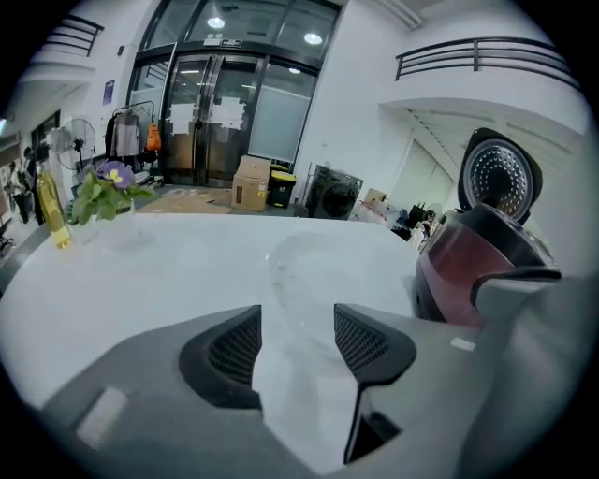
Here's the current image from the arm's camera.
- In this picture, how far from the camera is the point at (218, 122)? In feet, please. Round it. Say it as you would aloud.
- Six feet.
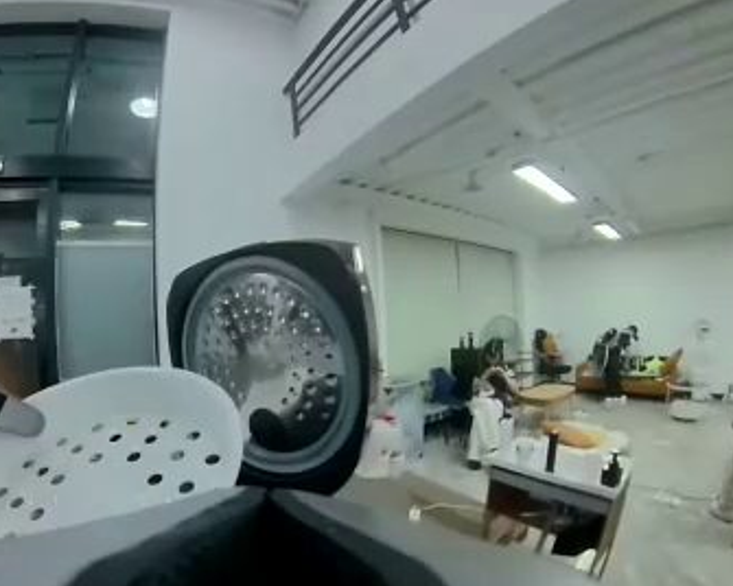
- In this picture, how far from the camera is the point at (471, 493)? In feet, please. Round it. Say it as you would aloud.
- Seven feet.
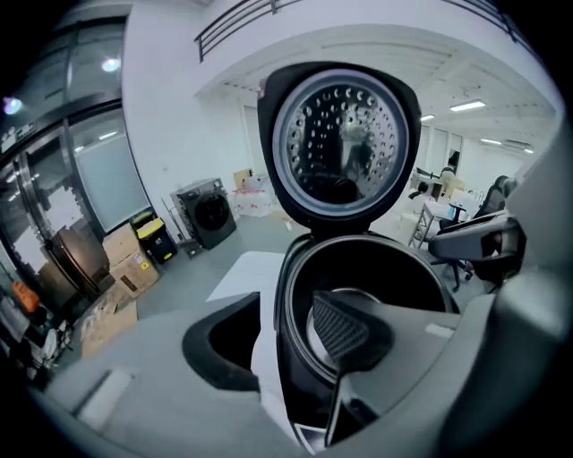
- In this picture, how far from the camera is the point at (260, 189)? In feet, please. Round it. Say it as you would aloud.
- Nine feet.
